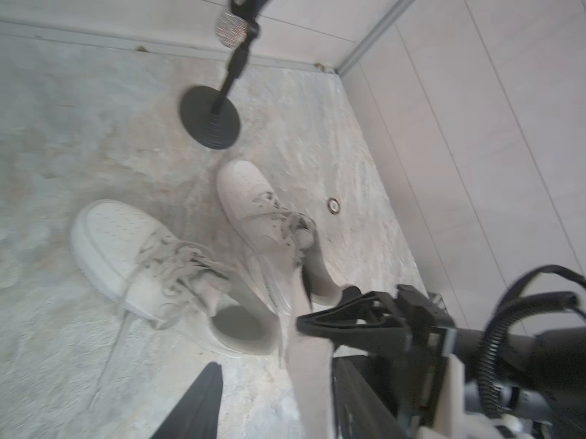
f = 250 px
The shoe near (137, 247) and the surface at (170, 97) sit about 26.9 cm from each other.
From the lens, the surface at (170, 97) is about 41.9 cm away.
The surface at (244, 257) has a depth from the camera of 41.9 cm.
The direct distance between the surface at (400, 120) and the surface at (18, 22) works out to 78.7 cm.
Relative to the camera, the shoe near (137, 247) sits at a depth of 27.3 cm.
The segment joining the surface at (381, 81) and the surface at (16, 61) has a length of 76.7 cm.
